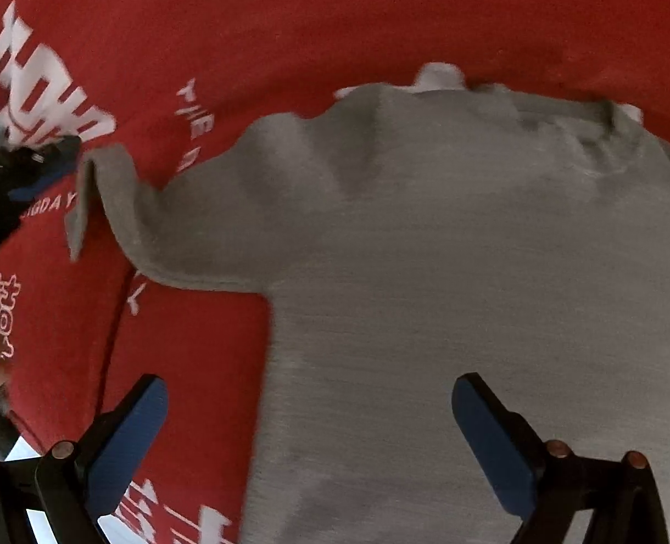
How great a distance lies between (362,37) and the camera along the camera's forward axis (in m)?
0.219

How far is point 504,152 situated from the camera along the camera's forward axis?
0.210 metres

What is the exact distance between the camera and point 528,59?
196mm

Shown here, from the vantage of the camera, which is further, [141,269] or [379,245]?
[141,269]

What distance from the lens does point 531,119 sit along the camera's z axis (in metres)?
0.215

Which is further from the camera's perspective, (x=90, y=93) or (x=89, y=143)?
(x=89, y=143)

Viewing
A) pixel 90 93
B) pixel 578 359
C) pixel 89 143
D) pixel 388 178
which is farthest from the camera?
pixel 89 143

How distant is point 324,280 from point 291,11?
210 mm

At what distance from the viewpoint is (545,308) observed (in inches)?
6.96

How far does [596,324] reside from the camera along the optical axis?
0.165 meters

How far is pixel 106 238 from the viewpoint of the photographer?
1.035 ft

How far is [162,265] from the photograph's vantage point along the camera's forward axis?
0.875 ft

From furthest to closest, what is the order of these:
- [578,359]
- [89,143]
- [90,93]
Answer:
[89,143] → [90,93] → [578,359]

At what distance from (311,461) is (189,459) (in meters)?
0.105

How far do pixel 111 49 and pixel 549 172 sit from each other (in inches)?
16.96

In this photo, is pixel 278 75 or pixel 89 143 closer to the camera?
pixel 278 75

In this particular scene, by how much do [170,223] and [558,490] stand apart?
0.322m

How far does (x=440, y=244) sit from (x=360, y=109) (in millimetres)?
129

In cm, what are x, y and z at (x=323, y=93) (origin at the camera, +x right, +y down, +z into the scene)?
(-0.8, -16.4, 28.0)

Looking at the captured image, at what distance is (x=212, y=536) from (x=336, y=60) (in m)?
0.401

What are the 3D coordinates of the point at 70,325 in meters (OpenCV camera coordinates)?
(-0.297, 0.059, 0.293)

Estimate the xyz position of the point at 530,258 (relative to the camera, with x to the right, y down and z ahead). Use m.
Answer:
(0.123, -0.009, 0.188)

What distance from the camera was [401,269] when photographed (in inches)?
8.05
